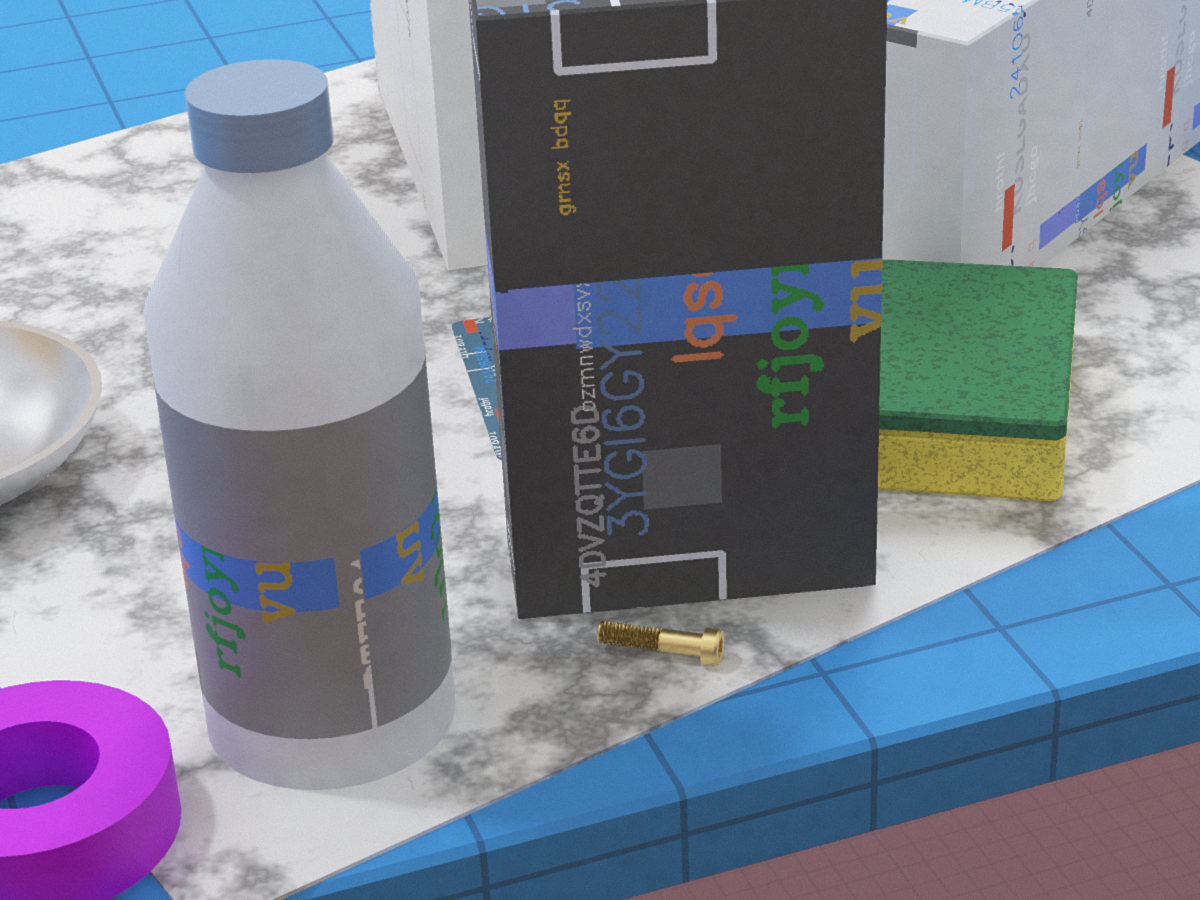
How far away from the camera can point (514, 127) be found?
56.6 centimetres

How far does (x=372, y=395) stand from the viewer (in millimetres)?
535

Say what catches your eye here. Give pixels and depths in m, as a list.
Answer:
- bottle [299,448]: 0.533 m

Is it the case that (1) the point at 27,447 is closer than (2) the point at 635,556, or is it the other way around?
(2) the point at 635,556

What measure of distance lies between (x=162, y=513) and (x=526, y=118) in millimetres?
186

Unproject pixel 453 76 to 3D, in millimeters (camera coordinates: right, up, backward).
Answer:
(-46, 116, -774)

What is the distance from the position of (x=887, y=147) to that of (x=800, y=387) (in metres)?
0.156

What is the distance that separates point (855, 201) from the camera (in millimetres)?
585

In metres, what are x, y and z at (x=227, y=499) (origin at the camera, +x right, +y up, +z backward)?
(-0.081, -0.011, -0.542)

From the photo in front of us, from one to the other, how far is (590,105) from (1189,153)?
365 millimetres

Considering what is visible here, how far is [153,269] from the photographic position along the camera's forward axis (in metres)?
0.818

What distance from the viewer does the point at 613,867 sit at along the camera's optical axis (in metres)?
0.580

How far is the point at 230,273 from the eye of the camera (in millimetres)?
522

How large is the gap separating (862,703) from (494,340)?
0.128 m

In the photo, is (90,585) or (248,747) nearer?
(248,747)

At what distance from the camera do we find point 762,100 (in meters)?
0.570

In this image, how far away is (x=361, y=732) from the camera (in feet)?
1.885
